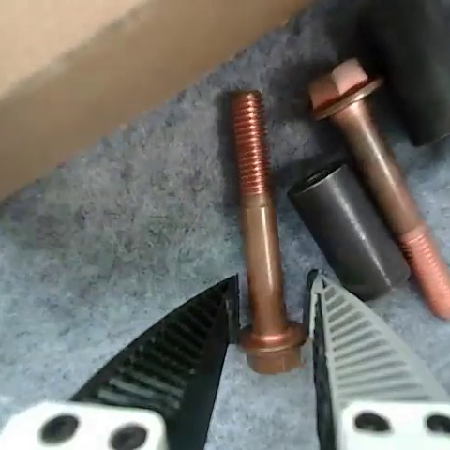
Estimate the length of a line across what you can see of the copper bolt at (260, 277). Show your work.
Actual size ≈ 6.8 cm
Endpoints: (230, 106), (278, 373)
Apparent size = √((278 - 230)² + (373 - 106)²) = 271 px
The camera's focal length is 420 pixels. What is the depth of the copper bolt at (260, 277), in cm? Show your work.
Depth = focal length · actual size / apparent size = 420 · 6.8 / 271 = 10.5 cm
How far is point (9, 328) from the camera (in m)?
0.126
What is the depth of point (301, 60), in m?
0.106
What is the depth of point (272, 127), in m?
0.110
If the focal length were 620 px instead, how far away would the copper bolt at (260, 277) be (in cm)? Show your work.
Depth = focal length · actual size / apparent size = 620 · 6.8 / 271 = 15.6 cm
